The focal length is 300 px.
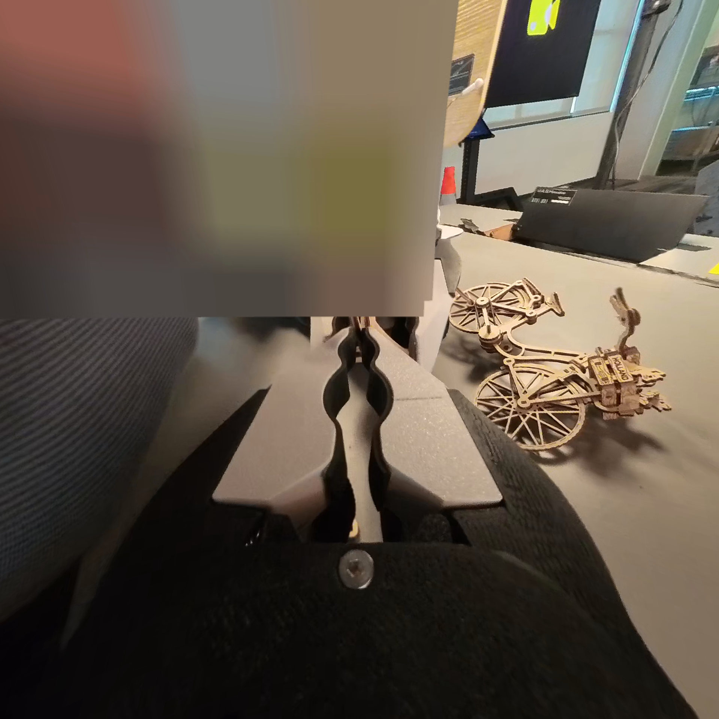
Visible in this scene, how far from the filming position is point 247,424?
0.08 m

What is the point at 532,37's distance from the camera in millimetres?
1446

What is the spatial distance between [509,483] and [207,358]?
0.33 m

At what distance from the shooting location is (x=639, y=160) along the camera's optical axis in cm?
377.1

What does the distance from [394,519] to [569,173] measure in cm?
515.4

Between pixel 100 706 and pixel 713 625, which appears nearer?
pixel 100 706

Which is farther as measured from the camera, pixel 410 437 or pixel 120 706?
pixel 410 437

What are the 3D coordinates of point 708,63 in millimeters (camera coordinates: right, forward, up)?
(4006, 3464, 3399)

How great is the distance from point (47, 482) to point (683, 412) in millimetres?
367

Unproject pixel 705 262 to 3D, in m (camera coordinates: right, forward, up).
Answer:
(0.420, 0.366, 0.118)

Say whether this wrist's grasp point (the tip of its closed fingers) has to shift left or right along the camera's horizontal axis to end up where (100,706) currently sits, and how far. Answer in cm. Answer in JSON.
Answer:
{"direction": "left", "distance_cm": 3.2}

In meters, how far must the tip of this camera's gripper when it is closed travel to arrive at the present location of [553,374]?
0.15

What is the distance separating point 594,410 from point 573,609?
208 millimetres

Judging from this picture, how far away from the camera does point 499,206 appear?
1968mm

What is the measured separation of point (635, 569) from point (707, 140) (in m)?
6.16

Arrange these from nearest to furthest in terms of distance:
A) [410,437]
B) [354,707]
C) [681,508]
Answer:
[354,707], [410,437], [681,508]

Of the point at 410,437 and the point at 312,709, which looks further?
the point at 410,437

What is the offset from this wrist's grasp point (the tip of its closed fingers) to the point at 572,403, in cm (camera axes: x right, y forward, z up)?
(14.0, 4.5, -4.2)

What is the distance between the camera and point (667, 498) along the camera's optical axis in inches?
6.20

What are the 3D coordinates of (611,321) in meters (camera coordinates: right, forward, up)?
(0.243, 0.291, 0.037)

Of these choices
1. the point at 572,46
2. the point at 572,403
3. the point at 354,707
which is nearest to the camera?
the point at 354,707

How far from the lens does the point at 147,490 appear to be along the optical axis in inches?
7.87

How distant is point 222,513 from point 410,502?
4.0 centimetres

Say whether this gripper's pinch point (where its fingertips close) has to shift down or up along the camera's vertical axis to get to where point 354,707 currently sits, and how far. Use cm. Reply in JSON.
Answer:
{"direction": "down", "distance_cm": 5.7}

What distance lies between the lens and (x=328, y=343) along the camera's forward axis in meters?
0.12

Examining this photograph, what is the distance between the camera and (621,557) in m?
0.14

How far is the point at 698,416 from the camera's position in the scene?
0.639ft
